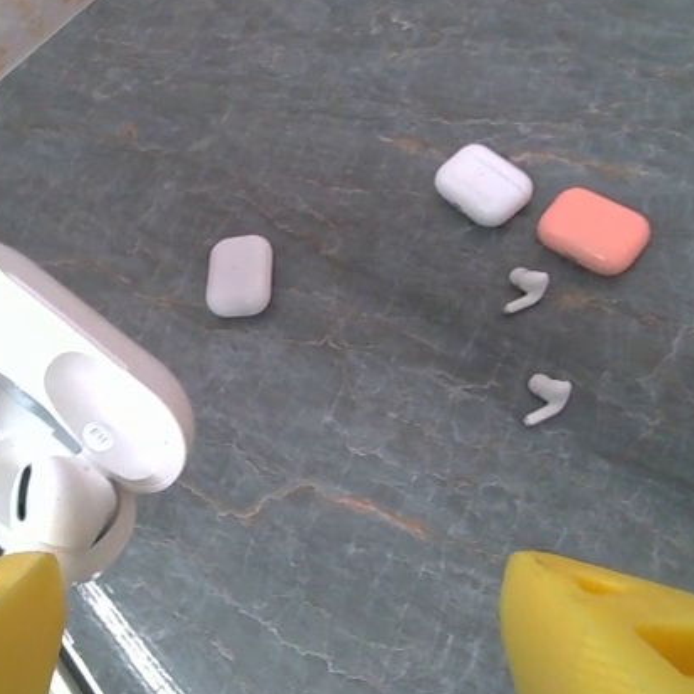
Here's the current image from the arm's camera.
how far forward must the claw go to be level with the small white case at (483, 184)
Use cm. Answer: 35.7 cm
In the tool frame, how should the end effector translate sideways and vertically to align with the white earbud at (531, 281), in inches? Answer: 6.0 in right, then 2.9 in down
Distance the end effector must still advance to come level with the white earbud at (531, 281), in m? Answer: 0.304 m
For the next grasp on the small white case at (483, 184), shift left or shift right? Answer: right
